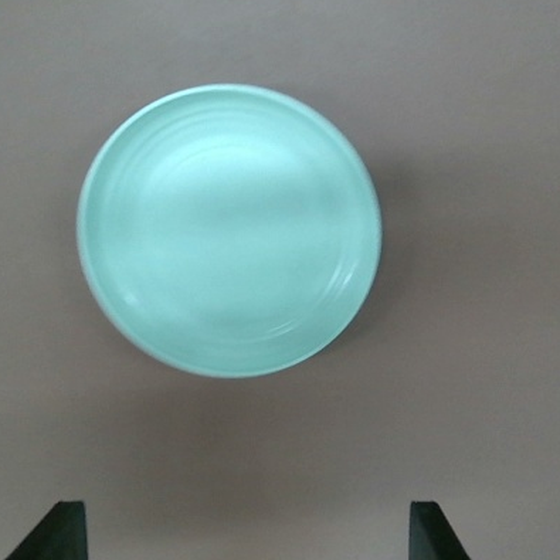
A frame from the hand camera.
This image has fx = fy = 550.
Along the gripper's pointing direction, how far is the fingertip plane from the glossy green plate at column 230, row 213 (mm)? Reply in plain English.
About 220 millimeters along the axis.
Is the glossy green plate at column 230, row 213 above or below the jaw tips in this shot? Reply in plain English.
In the shot, the glossy green plate at column 230, row 213 is above the jaw tips.
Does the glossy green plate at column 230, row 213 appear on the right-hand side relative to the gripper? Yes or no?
No.
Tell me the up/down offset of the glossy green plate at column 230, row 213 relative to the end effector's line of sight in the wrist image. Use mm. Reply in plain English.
106 millimeters up relative to the gripper axis.
